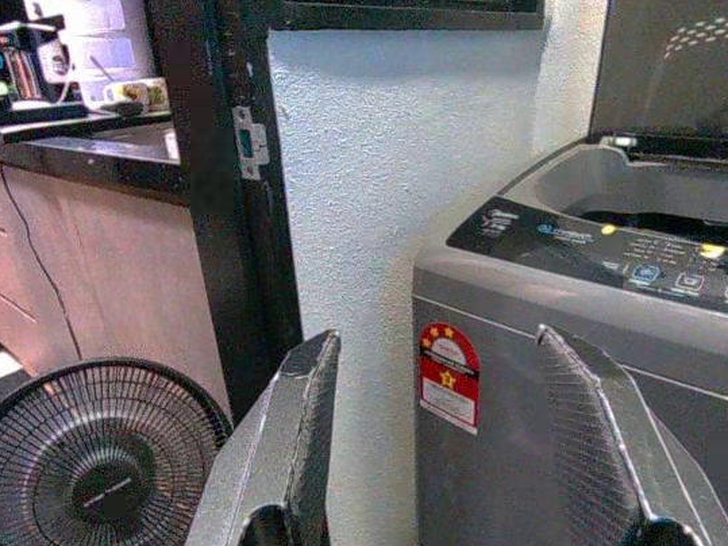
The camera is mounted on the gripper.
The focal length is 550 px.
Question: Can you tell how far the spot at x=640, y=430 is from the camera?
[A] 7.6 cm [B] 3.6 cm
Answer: [A] 7.6 cm

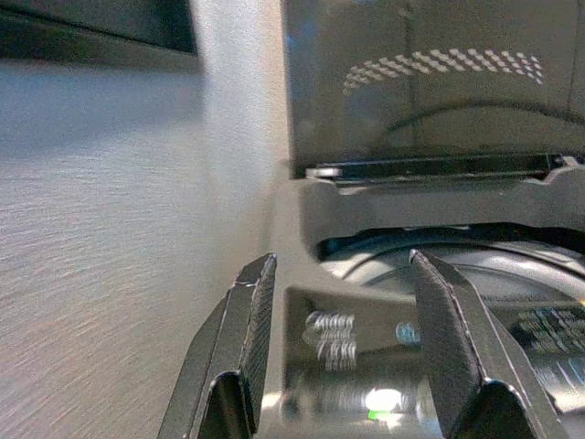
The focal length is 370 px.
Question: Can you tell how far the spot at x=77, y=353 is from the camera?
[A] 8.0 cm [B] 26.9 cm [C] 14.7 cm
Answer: [B] 26.9 cm

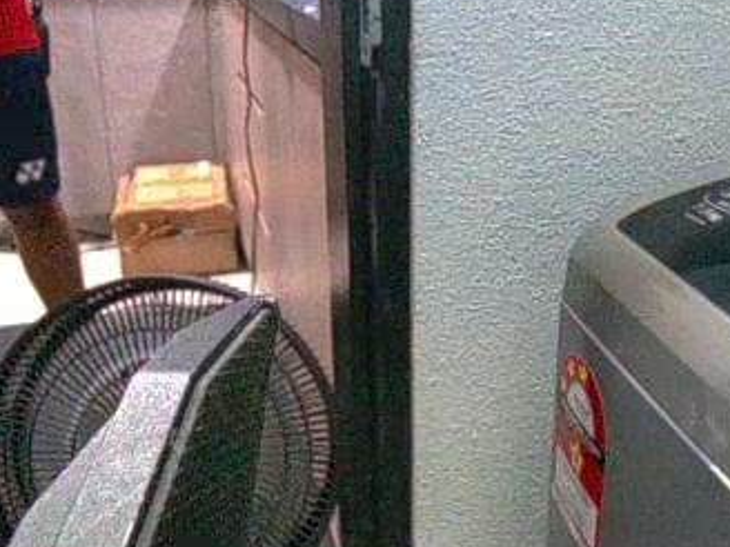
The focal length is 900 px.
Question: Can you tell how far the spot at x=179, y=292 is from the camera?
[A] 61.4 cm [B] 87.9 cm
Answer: [B] 87.9 cm

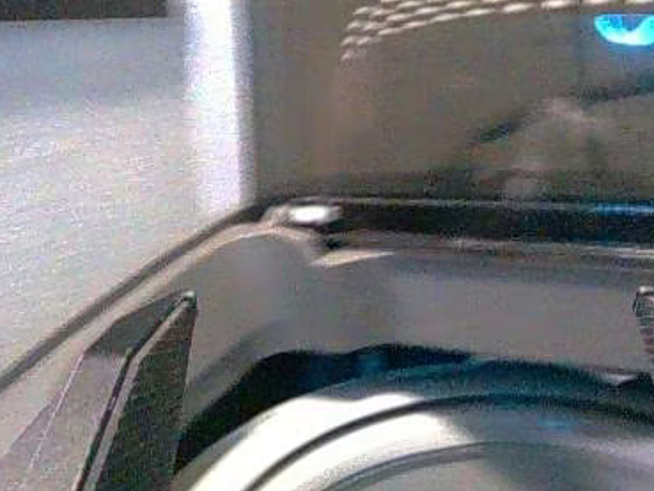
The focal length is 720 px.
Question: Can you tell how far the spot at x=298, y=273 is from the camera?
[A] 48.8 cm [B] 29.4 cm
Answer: [A] 48.8 cm

